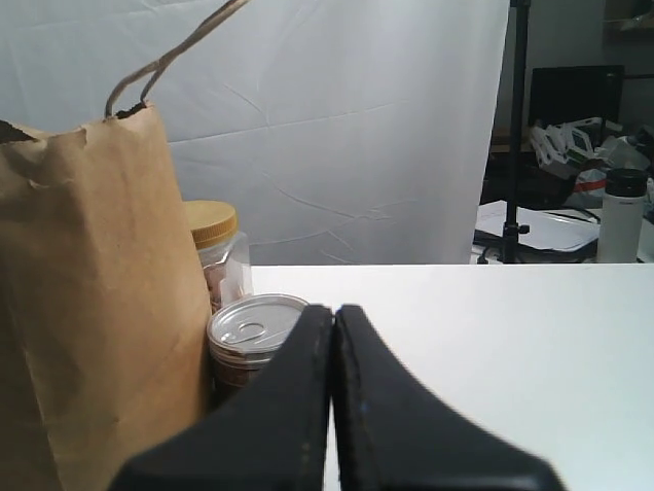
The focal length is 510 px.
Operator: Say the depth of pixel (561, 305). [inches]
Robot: 23.3 inches.
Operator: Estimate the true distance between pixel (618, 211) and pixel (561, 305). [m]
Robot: 0.609 meters.
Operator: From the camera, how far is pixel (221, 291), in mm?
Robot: 453 millimeters.
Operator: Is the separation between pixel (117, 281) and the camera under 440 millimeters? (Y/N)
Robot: Y.
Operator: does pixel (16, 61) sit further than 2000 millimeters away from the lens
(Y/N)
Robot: N.
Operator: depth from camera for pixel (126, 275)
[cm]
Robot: 23.7 centimeters.
